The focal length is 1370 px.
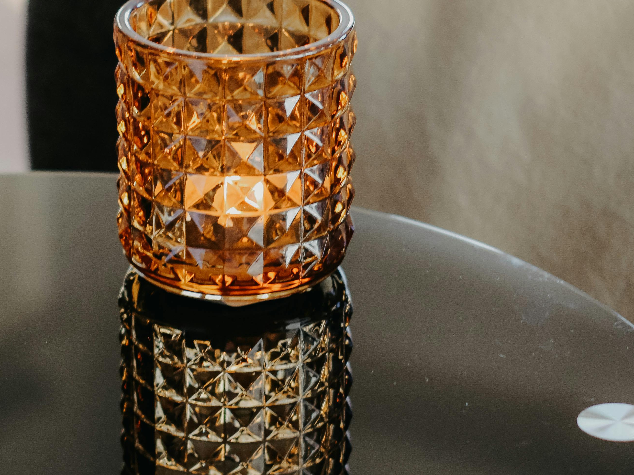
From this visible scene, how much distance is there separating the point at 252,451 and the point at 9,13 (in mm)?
1743

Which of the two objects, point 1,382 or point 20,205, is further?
point 20,205

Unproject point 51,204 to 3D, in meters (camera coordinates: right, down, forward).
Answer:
(-0.15, -0.02, 0.79)

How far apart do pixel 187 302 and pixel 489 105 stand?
0.42 m

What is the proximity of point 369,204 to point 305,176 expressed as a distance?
0.48m

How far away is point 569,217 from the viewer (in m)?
1.02

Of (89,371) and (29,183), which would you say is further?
(29,183)

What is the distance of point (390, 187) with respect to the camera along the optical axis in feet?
3.55

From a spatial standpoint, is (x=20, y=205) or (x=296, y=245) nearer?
(x=296, y=245)

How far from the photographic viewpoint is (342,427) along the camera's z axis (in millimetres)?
597

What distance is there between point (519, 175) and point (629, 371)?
0.40m

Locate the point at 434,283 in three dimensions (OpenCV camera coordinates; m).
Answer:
(0.06, 0.02, 0.72)

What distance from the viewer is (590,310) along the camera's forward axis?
27.3 inches

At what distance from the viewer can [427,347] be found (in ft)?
2.16

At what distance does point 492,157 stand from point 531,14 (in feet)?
0.36

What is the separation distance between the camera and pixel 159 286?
654 mm

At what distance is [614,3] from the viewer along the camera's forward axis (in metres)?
1.02

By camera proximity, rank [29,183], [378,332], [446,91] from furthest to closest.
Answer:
[446,91] → [29,183] → [378,332]

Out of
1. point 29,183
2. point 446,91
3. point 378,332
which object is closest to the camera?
point 378,332

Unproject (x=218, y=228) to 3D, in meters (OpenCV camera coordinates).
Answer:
(-0.04, 0.00, 0.62)

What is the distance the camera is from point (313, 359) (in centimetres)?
64

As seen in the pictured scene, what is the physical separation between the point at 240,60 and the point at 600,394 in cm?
22

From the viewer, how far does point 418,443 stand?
1.93 feet
